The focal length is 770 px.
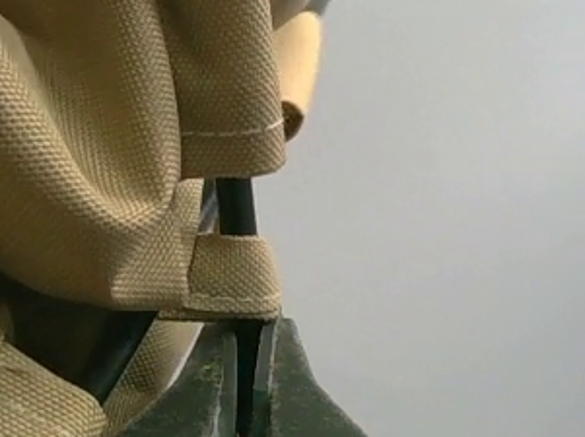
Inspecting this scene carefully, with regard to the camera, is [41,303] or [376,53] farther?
[376,53]

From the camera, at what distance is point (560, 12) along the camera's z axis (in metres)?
0.561

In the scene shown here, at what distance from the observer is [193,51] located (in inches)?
4.63

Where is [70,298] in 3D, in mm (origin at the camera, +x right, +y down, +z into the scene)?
(-35, 13, 121)

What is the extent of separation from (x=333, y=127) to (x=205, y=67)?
0.409 metres

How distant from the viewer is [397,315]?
21.33 inches

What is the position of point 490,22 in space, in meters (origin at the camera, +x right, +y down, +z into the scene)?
(0.142, -0.140, 0.548)

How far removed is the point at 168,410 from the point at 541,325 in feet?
1.702

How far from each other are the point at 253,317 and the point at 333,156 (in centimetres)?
39.7

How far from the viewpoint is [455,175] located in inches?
21.58

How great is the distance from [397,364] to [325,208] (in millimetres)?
124

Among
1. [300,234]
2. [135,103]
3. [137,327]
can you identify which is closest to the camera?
[135,103]

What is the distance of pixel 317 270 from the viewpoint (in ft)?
1.723

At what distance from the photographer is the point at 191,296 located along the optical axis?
0.131 metres

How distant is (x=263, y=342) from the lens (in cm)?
13.0

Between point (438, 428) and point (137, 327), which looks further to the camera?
point (438, 428)

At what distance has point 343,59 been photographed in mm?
522
